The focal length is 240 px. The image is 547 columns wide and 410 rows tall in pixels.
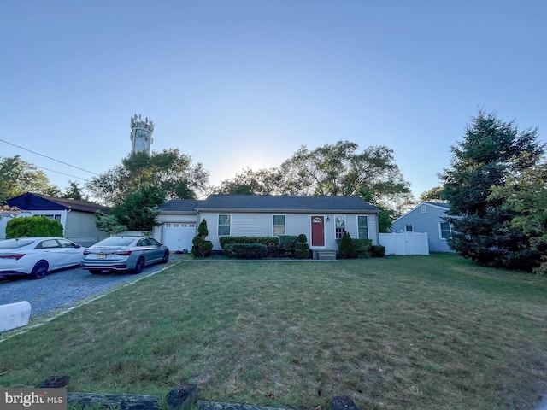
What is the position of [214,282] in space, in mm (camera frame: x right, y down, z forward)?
(-1755, 2286, 6953)

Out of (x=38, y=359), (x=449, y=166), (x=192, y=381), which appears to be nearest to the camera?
(x=192, y=381)

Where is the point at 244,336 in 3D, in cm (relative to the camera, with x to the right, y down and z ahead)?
(-44, 194, 348)

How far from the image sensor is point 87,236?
1934 centimetres

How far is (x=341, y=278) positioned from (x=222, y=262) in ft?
18.7

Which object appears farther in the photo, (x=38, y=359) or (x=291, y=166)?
(x=291, y=166)

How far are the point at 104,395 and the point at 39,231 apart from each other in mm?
15319

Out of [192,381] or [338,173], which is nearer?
[192,381]

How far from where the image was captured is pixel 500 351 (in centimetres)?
311

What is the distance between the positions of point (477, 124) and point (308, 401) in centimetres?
1469

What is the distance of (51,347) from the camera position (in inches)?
123

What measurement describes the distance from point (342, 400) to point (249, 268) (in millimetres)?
8056

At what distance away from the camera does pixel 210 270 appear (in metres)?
9.01

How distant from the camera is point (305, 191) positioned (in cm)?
3073

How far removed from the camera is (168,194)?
87.7 feet

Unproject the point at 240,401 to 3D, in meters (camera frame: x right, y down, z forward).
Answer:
(-0.29, 1.75, 2.09)

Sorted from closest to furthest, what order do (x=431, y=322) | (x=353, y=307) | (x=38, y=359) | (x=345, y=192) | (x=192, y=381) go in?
(x=192, y=381), (x=38, y=359), (x=431, y=322), (x=353, y=307), (x=345, y=192)

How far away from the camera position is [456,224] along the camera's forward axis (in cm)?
1127

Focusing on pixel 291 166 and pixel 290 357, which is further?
pixel 291 166

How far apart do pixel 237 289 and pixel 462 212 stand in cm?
1146

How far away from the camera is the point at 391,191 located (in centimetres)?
2780

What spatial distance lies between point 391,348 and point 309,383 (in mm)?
1451

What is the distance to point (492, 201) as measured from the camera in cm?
1031
